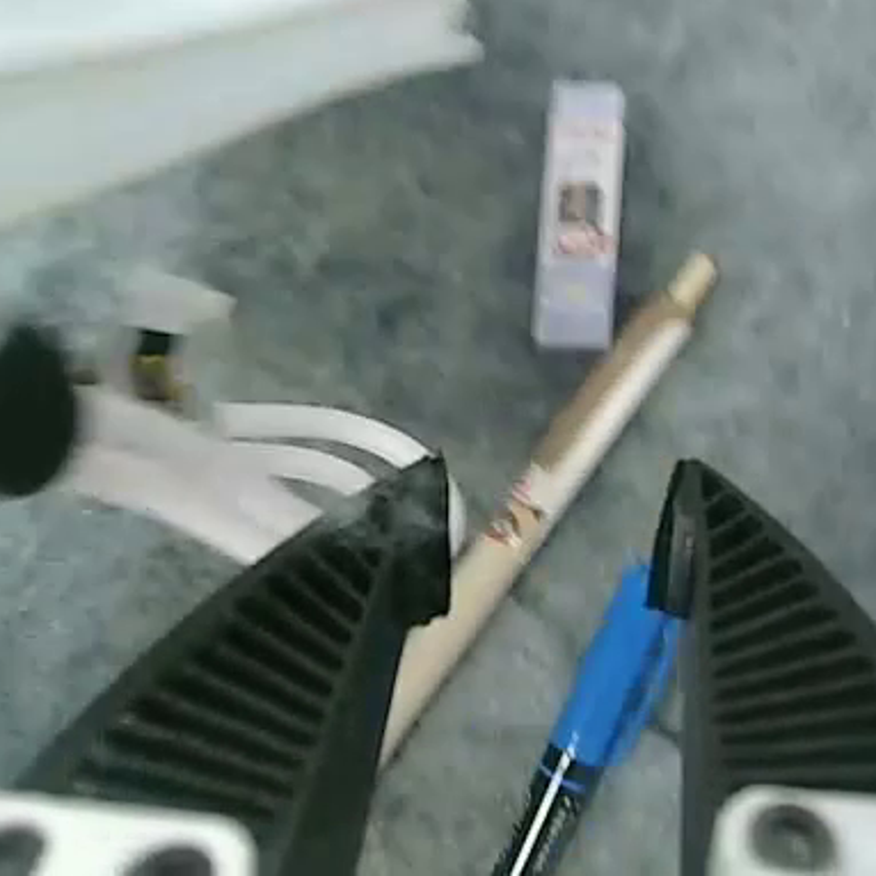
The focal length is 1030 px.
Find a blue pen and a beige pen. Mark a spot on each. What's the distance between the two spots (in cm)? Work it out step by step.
Blue pen: at (627, 664), depth ≈ 21.6 cm
Beige pen: at (586, 428), depth ≈ 23.4 cm
Offset across the image ≈ 4.8 cm
Depth offset = 23.4 - 21.6 = 1.8 cm
Distance = √(offset across the image² + depth offset²) = √(4.8² + 1.8²) = 5.1 cm
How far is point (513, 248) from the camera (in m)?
0.266
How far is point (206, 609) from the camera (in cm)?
10.1
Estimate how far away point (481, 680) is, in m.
0.233
